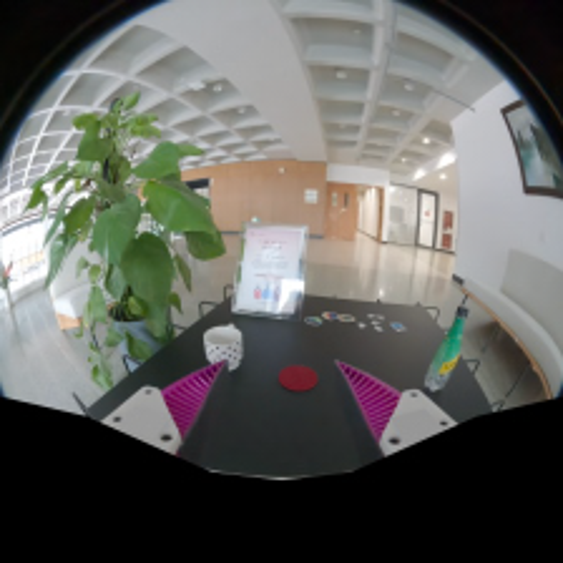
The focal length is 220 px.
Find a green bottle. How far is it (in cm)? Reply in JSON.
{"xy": [453, 350], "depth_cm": 33.8}
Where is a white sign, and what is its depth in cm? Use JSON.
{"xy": [272, 265], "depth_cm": 76.6}
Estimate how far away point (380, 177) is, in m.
6.660
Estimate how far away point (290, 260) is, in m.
0.759
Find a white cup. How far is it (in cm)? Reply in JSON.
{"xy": [224, 345], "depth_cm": 44.2}
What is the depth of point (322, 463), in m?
0.246
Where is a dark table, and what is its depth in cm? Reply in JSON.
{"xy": [277, 428], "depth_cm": 32.3}
